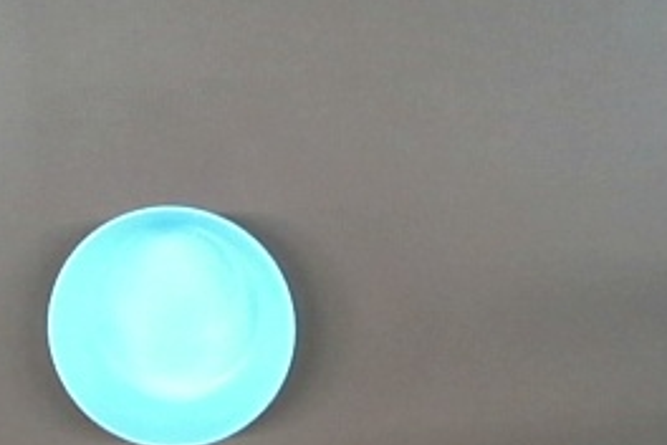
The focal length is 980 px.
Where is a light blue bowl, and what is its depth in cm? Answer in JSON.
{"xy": [170, 302], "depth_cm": 51.2}
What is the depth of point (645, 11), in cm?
47.0
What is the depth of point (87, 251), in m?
0.48
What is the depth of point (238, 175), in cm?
49.6
